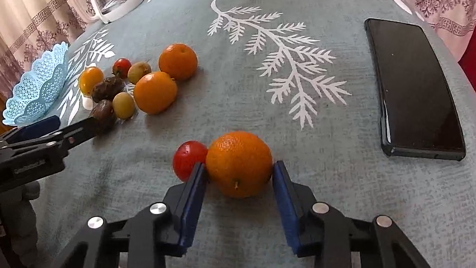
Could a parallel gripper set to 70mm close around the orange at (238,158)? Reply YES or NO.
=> YES
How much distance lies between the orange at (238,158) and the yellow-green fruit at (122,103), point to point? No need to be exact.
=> 150mm
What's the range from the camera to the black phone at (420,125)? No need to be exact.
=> 113mm
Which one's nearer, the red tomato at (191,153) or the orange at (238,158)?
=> the orange
